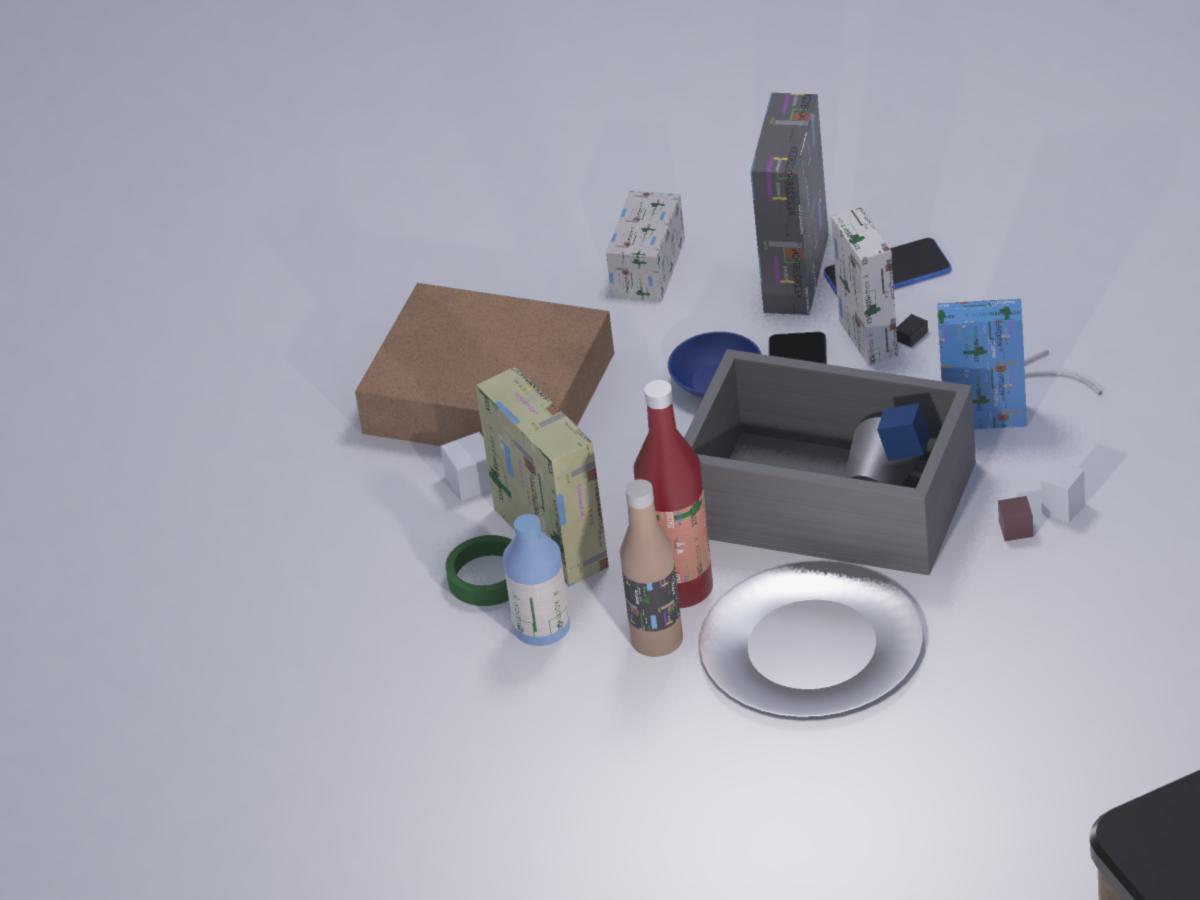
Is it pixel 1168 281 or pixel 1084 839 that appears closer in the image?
pixel 1084 839

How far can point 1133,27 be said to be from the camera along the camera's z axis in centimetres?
581.0

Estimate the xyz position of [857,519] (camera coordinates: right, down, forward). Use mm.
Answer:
(295, 80, 5038)

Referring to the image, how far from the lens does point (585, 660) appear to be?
16.434 feet

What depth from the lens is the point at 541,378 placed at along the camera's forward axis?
207.93 inches

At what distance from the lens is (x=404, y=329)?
5376 millimetres

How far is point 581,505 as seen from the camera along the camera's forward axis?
16.535 ft

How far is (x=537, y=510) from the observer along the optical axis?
5086 millimetres

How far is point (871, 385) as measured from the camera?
515.2 centimetres

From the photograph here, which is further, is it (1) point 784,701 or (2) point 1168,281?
(2) point 1168,281

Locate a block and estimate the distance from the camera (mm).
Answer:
(1015,518), 5069 mm

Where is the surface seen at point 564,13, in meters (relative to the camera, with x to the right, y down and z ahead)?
(-0.048, -0.591, 5.958)

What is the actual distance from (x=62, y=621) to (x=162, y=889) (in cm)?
46.5

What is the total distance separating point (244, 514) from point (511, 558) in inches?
17.10

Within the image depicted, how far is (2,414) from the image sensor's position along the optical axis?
543.6 cm

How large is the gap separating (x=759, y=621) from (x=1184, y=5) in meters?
1.276

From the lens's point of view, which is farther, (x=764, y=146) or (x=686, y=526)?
(x=764, y=146)

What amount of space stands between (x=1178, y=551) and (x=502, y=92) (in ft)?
4.146
